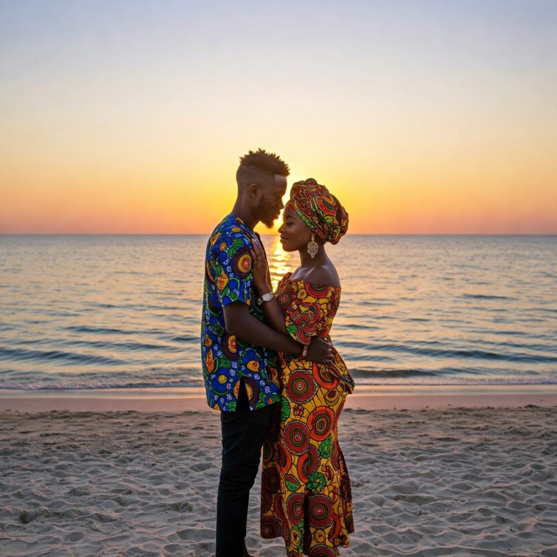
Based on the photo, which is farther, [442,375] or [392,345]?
[392,345]

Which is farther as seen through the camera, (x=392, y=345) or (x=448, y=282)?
(x=448, y=282)

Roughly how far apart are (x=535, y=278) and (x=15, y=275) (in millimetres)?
34867

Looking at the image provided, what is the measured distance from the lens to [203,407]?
356 inches

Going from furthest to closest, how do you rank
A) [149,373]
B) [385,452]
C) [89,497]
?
1. [149,373]
2. [385,452]
3. [89,497]

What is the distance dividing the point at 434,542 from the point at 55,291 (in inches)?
1124

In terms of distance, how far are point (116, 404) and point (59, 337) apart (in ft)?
30.4

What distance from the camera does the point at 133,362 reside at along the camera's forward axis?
14594mm

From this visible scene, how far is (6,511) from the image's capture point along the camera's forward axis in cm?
453

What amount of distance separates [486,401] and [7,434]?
7031mm

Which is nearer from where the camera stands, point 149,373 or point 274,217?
point 274,217

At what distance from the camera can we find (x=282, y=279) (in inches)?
135

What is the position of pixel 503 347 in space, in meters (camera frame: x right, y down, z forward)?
(6.29, 1.93, 17.01)

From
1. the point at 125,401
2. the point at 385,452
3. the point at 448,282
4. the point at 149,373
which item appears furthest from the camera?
the point at 448,282

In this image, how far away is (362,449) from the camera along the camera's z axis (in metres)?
6.51

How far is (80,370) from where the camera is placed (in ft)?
44.6

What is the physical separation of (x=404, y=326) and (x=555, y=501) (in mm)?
16006

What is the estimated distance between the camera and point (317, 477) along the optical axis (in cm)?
332

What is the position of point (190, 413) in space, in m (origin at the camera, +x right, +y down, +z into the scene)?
(-1.26, 1.91, 8.52)

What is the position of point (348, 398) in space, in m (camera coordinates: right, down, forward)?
(1.14, 1.96, 9.85)

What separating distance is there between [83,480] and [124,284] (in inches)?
1202

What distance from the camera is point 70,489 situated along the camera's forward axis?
16.5 ft

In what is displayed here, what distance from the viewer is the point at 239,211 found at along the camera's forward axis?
3.23m
